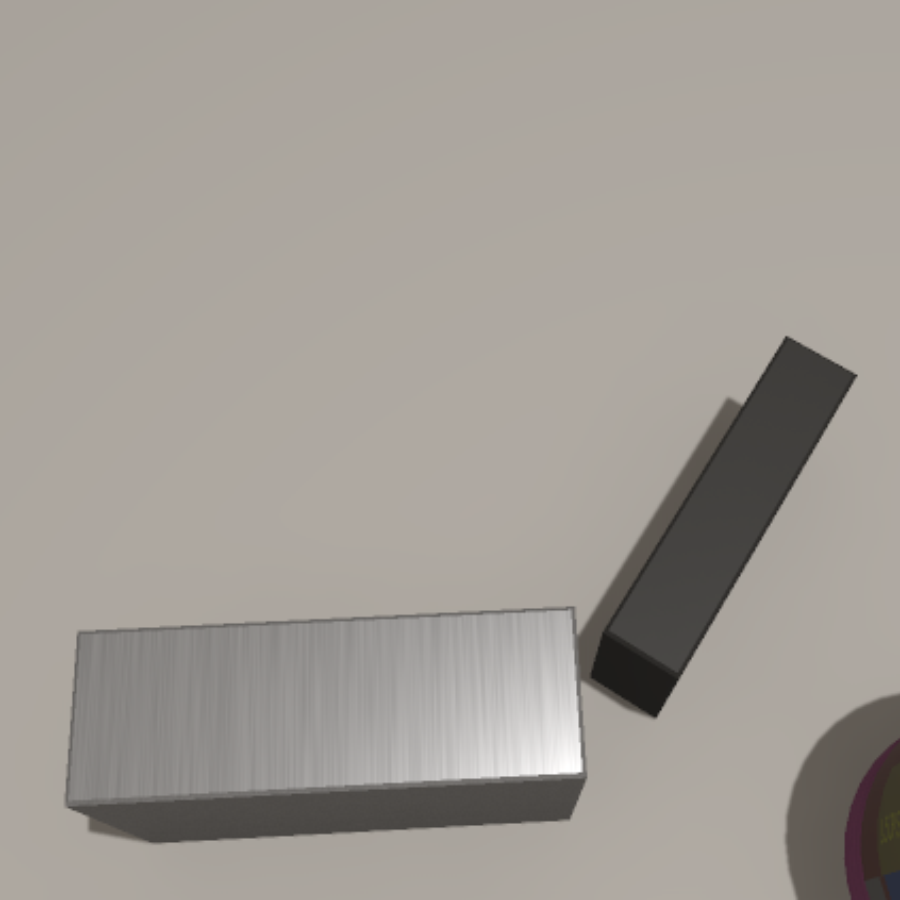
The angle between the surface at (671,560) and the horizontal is 0°.
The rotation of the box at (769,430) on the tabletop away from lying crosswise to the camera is 57°.
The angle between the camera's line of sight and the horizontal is 69°.
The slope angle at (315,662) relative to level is 0°.
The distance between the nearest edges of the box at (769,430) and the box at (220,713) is 0.006 m.
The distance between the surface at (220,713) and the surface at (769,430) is 0.121 m.
